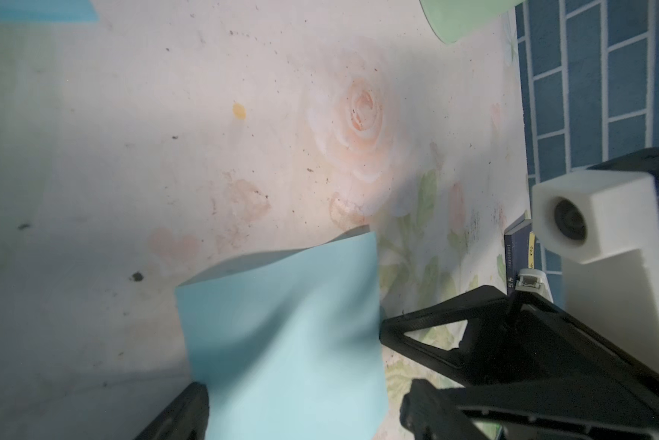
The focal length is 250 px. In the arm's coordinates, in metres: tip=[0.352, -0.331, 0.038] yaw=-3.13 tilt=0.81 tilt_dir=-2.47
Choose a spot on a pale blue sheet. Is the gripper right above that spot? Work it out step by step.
Pale blue sheet: pixel (280, 324)
Spot straight below the gripper: (272, 359)
Offset right in the image ~ 0.004 m
Offset up in the image ~ 0.014 m
Image right, in the arm's axes = (cos(yaw), sin(yaw)) = (cos(-3.13), sin(-3.13)) = (-1.000, -0.012)
Image up, in the arm's axes = (-sin(yaw), cos(yaw)) = (0.012, -1.000)
Move = offset right * image right + offset up * image up = 0.004 * (-1.000, -0.012) + 0.014 * (0.012, -1.000) = (-0.004, -0.014) m
Goal = tip + move = (0.352, -0.331) + (-0.004, -0.014) = (0.348, -0.345) m
Distance to move = sqrt((-0.004)**2 + (-0.014)**2) = 0.015 m
Lined up (within 0.02 m)? 0.015 < 0.02, so yes
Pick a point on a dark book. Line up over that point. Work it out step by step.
Dark book: pixel (520, 235)
Spot straight below the gripper: (272, 359)
Offset right in the image ~ 0.424 m
Offset up in the image ~ 0.055 m
Image right, in the arm's axes = (cos(yaw), sin(yaw)) = (cos(-3.13), sin(-3.13)) = (-1.000, -0.012)
Image up, in the arm's axes = (-sin(yaw), cos(yaw)) = (0.012, -1.000)
Move = offset right * image right + offset up * image up = 0.424 * (-1.000, -0.012) + 0.055 * (0.012, -1.000) = (-0.423, -0.060) m
Goal = tip + move = (0.352, -0.331) + (-0.423, -0.060) = (-0.071, -0.391) m
Distance to move = sqrt((-0.423)**2 + (-0.060)**2) = 0.427 m
Lined up before moving (within 0.02 m)? 0.427 >= 0.02, so no
